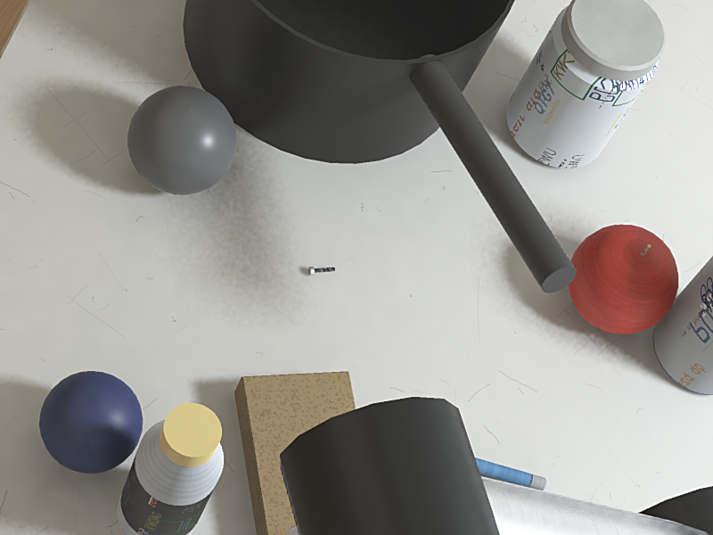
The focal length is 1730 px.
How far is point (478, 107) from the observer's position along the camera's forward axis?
117.7 centimetres

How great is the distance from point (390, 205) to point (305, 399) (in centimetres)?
16.9

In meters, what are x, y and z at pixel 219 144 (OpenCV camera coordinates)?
(-0.082, -0.074, 1.040)

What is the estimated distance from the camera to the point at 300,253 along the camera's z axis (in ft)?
3.554

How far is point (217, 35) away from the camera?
42.43 inches

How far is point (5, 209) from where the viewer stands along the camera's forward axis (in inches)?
41.16

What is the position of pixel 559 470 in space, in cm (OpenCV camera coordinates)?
(12.3, 12.3, 105.4)

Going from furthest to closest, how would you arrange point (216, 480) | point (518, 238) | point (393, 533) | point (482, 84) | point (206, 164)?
point (482, 84)
point (206, 164)
point (518, 238)
point (216, 480)
point (393, 533)

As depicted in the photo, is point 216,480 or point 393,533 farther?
point 216,480

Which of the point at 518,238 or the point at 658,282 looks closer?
the point at 518,238

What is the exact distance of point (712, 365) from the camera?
1.073m

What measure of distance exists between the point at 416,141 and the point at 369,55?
74 mm

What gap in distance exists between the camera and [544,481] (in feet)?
3.407

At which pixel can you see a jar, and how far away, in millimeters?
(585, 79), 1084 millimeters

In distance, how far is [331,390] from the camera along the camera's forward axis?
1015 mm

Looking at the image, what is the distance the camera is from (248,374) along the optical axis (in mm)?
1032

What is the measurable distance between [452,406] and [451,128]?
15.42 inches

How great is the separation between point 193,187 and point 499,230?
21.0 cm
